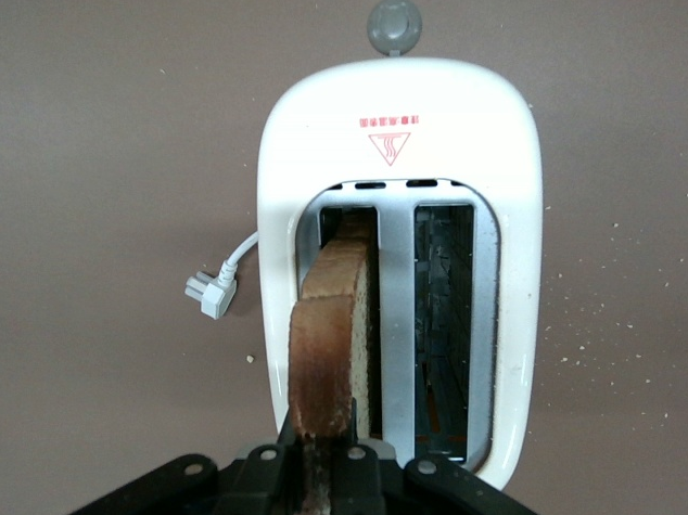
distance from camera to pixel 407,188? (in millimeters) 181 mm.
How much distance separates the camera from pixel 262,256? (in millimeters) 196 mm.
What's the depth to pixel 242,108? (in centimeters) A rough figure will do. 34 cm.
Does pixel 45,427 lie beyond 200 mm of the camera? Yes.
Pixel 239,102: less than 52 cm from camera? Yes.
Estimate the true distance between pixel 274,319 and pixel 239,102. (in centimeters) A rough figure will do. 21 cm.
